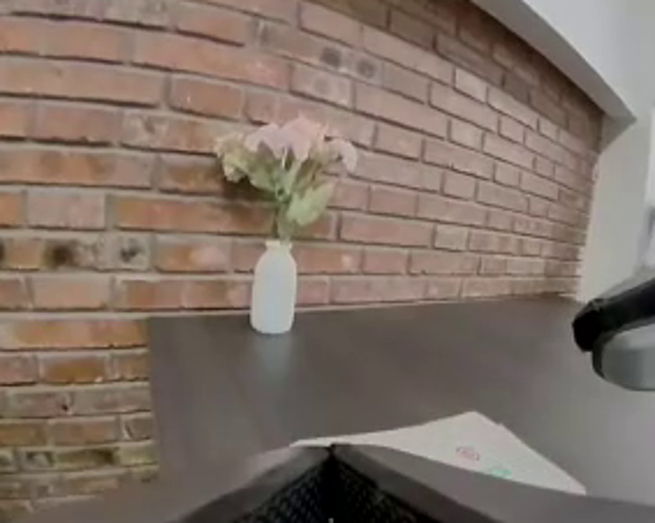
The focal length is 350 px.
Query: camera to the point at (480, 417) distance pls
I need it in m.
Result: around 0.325 metres
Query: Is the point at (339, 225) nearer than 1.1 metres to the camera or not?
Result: yes
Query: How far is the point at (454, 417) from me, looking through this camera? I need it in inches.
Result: around 12.7 inches
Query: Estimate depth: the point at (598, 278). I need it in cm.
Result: around 108.4 centimetres
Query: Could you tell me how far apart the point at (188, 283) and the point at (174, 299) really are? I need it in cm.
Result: around 3.3 centimetres
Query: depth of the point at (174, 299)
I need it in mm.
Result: around 508 millimetres
